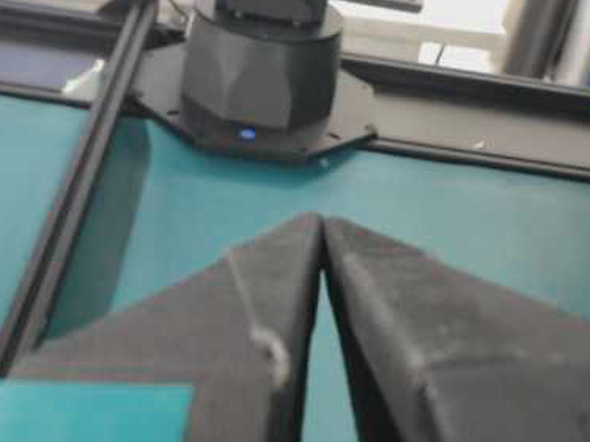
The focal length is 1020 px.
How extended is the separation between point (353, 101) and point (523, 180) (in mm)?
161

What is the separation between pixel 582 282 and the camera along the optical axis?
732mm

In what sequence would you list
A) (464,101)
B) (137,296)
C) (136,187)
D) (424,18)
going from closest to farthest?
(137,296)
(136,187)
(464,101)
(424,18)

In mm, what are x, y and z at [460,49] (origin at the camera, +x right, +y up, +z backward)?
(210, 218, -1296)

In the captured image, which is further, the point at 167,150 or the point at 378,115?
the point at 378,115

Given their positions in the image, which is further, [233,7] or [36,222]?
[233,7]

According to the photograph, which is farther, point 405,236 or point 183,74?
point 183,74

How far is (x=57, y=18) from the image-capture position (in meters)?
0.948

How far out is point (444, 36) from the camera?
1.214 m

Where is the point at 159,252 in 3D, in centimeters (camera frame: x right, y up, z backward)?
(-8.9, -2.1, -67.2)

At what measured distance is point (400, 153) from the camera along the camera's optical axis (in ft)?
2.793

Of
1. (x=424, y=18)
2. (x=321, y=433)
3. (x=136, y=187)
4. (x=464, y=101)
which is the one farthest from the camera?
(x=424, y=18)

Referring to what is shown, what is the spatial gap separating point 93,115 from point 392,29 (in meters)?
0.550

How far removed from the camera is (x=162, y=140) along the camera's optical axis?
31.46 inches

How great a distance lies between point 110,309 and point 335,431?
0.513ft

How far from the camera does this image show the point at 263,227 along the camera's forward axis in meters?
0.721

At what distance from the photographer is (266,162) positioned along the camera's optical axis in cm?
79.7

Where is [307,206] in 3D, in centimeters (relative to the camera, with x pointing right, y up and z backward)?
(0.9, 1.0, -75.4)

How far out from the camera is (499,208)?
2.636 feet

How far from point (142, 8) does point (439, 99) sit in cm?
29.7

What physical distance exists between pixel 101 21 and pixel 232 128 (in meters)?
0.229

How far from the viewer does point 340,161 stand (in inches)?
32.40

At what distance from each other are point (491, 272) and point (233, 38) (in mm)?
263
